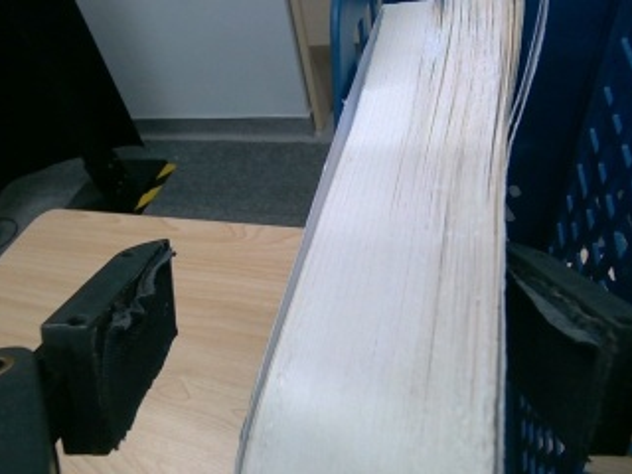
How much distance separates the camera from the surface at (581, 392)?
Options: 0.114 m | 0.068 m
0.068 m
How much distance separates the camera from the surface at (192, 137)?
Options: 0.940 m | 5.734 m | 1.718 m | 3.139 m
1.718 m
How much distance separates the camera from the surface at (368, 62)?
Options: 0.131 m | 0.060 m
0.131 m
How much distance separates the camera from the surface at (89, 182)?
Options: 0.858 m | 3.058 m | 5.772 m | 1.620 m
1.620 m
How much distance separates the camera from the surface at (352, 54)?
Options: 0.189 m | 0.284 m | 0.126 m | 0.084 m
0.126 m
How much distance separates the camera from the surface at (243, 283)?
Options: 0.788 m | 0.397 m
0.397 m
